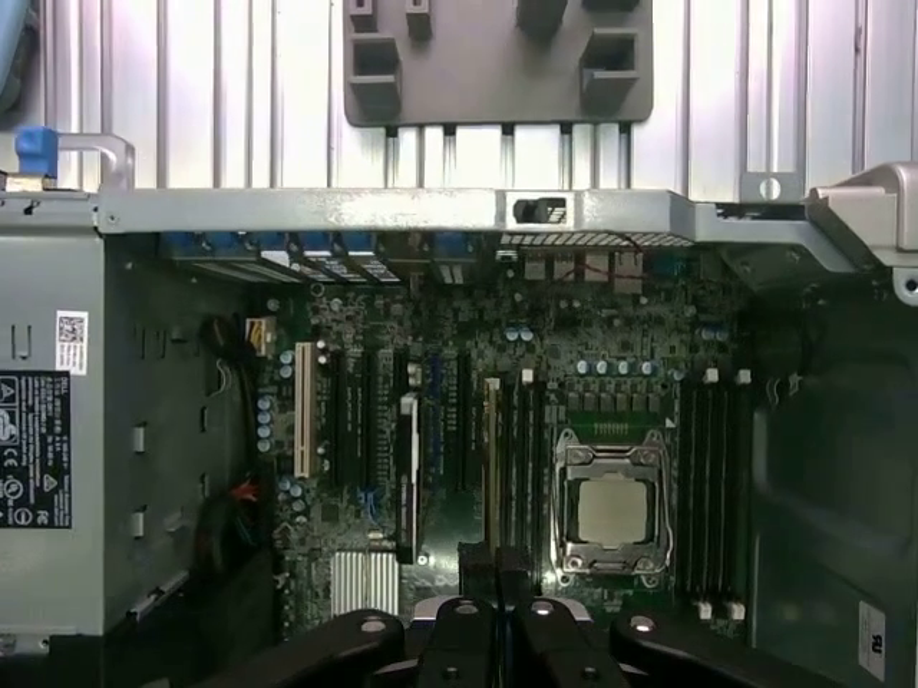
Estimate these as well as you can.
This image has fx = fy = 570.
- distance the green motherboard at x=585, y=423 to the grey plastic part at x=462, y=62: 25.4 cm
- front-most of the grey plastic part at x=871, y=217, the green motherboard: The grey plastic part
